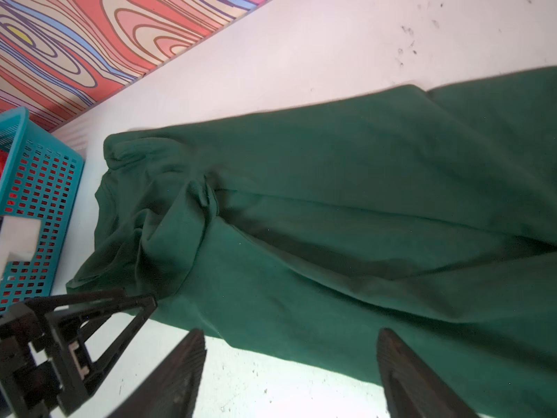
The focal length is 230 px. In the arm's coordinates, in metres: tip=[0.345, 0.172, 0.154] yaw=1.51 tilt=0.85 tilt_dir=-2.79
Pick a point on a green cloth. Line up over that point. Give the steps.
Green cloth: at (434, 215)
Going straight down, the gripper lands at: (345, 310)
Error right in the image ≈ 0.080 m
Error up in the image ≈ 0.073 m
Image right, in the arm's axes = (cos(yaw), sin(yaw)) = (cos(1.51), sin(1.51)) = (0.061, 0.998)
Image up, in the arm's axes = (-sin(yaw), cos(yaw)) = (-0.998, 0.061)
Move = error right * image right + error up * image up = 0.080 * (0.061, 0.998) + 0.073 * (-0.998, 0.061) = (-0.068, 0.084) m
Target = tip + move = (0.345, 0.172) + (-0.068, 0.084) = (0.277, 0.256) m
Length of the move = sqrt((-0.068)^2 + 0.084^2) = 0.108 m
Already lined up (within 0.02 m)? 0.108 >= 0.02, so no
